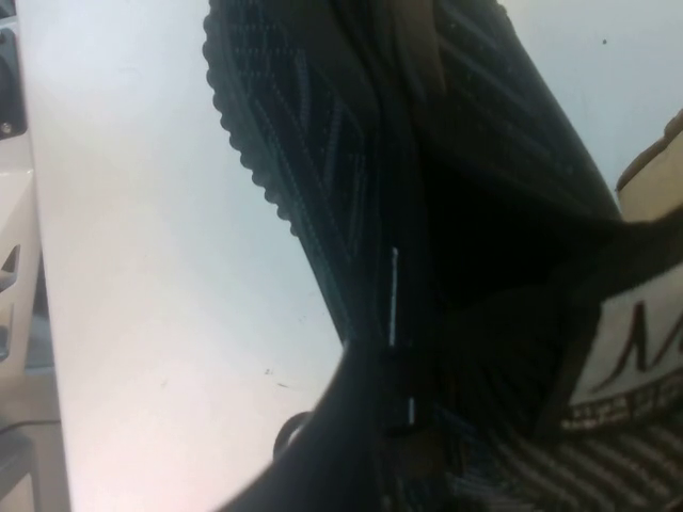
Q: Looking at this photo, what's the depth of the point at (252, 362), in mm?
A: Around 375 millimeters
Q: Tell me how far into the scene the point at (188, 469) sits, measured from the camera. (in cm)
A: Around 36.4 centimeters
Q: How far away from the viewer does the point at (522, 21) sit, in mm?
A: Around 410 millimeters
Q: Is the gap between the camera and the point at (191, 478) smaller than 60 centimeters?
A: Yes
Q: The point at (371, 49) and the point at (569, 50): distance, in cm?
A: Around 31.7 centimeters
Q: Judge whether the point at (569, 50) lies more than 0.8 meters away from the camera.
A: No
